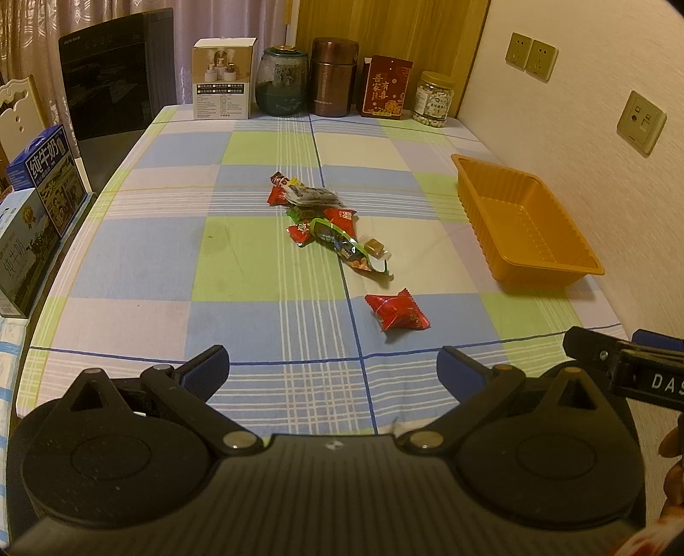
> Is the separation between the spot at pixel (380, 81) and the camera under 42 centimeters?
no
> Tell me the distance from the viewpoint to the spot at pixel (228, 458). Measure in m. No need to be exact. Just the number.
0.05
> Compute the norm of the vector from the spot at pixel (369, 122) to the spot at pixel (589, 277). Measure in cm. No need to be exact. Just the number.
61
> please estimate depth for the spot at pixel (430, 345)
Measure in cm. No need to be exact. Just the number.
33
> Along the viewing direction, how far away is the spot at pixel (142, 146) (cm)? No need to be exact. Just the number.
55
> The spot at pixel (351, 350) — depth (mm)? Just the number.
324
